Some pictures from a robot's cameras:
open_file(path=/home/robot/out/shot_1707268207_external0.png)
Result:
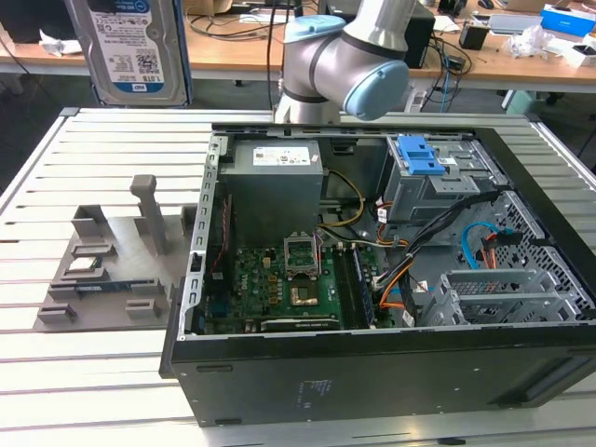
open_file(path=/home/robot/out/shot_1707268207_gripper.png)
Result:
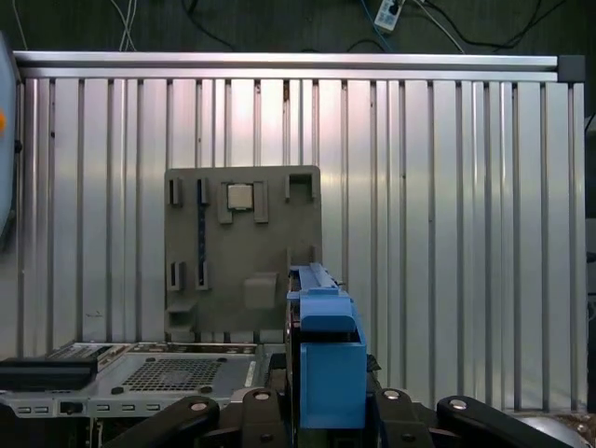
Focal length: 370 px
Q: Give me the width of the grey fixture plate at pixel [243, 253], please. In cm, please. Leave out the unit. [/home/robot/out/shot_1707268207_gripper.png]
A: 20.6
